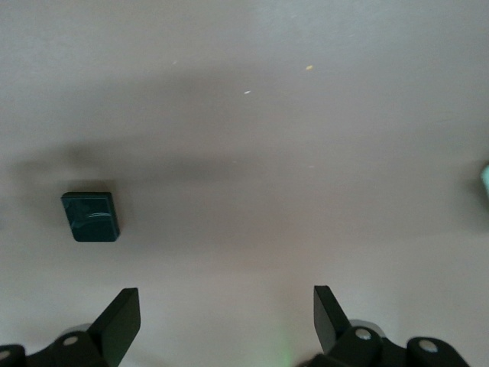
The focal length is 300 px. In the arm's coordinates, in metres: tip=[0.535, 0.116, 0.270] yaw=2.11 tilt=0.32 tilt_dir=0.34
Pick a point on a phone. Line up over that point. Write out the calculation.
Phone: at (91, 217)
Where the gripper would land: (248, 146)
Gap right in the picture ~ -0.239 m
Gap up in the picture ~ -0.106 m
Picture right, in the arm's axes = (cos(yaw), sin(yaw)) = (cos(2.11), sin(2.11)) = (-0.513, 0.858)
Picture up, in the arm's axes = (-sin(yaw), cos(yaw)) = (-0.858, -0.513)
Move = gap right * picture right + gap up * picture up = -0.239 * (-0.513, 0.858) + (-0.106) * (-0.858, -0.513) = (0.214, -0.151) m
Goal = tip + move = (0.535, 0.116) + (0.214, -0.151) = (0.749, -0.035) m
Distance to move = sqrt(0.214**2 + (-0.151)**2) = 0.262 m
Lined up to begin with (within 0.02 m)? 0.262 >= 0.02, so no
